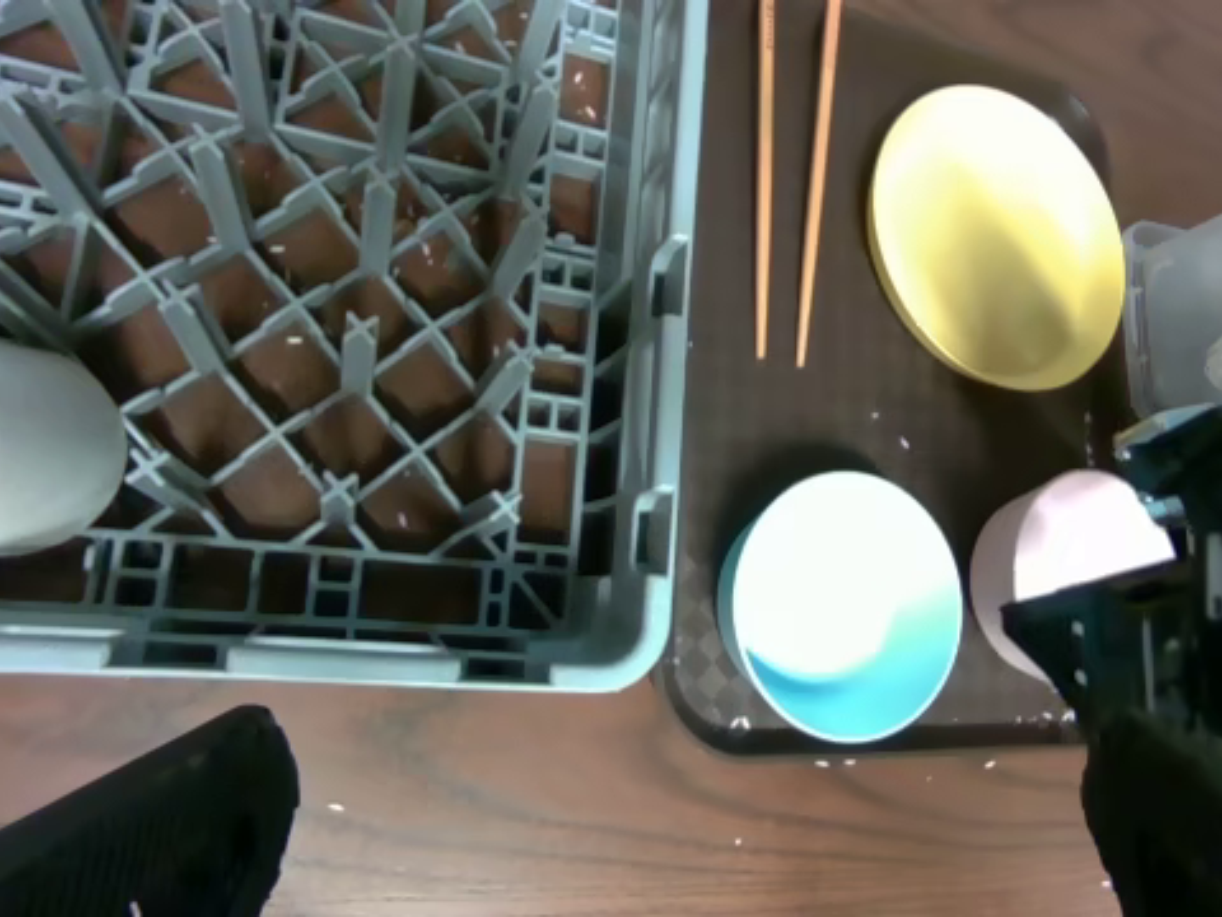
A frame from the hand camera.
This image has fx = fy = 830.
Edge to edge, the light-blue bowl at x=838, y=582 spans 11.6 cm.
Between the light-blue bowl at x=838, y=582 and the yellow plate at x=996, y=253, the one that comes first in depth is the light-blue bowl.
